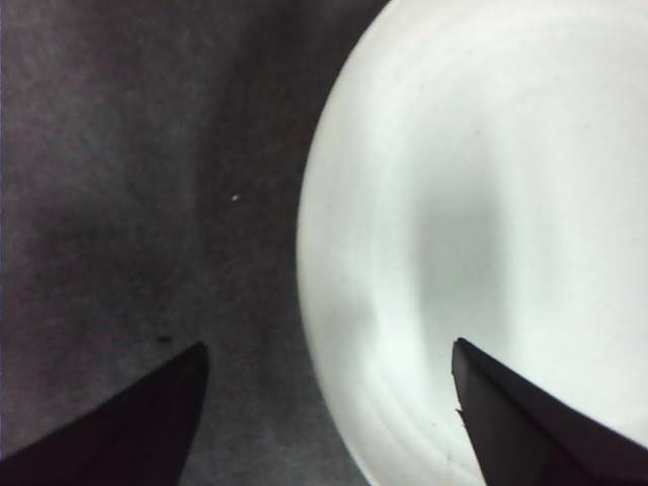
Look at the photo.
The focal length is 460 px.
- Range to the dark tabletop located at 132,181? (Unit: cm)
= 13.6
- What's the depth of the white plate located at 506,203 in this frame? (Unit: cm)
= 14.9
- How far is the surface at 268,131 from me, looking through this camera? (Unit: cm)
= 14.2
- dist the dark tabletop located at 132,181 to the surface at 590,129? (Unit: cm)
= 14.7
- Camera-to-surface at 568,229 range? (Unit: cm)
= 15.2
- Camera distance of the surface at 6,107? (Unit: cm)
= 13.1
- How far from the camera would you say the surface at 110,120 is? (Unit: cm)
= 13.5
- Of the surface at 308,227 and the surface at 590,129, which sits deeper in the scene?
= surface at 590,129
